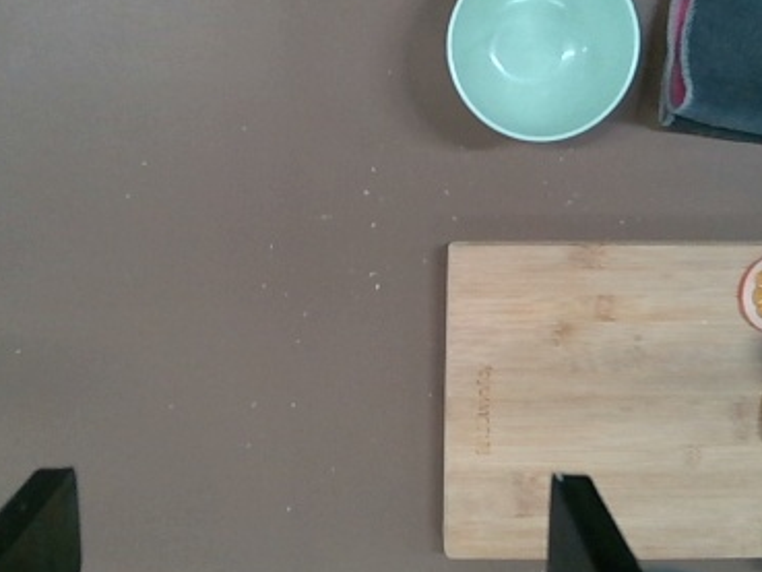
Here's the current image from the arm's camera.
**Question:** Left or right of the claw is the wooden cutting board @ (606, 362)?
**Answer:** right

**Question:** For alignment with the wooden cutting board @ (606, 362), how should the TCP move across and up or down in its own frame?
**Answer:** right 0.180 metres, down 0.101 metres

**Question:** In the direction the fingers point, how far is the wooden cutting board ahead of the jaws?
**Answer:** 0.395 metres

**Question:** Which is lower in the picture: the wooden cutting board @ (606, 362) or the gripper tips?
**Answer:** the gripper tips

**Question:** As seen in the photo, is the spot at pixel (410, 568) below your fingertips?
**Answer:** yes

